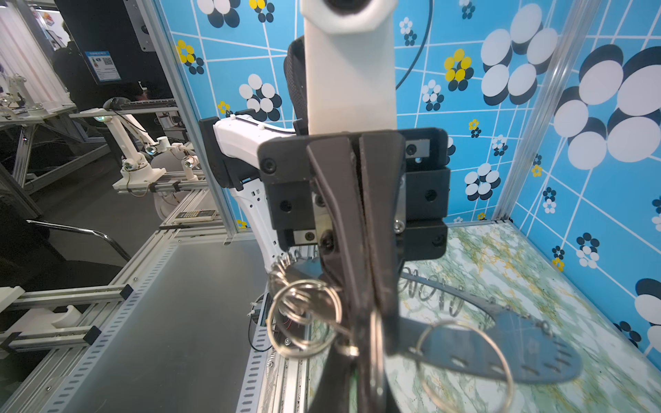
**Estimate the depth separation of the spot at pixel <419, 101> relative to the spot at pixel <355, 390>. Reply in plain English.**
59.7 cm, approximately.

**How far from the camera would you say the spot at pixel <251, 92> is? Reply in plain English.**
The spot at pixel <251, 92> sits about 61.2 cm away.

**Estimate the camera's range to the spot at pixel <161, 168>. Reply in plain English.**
Looks like 115.2 cm.

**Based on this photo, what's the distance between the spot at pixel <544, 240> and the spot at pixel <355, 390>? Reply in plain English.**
95.0 cm

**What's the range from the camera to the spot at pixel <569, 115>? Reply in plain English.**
63.9 cm, roughly.

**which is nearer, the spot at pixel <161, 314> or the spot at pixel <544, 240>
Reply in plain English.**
The spot at pixel <161, 314>.

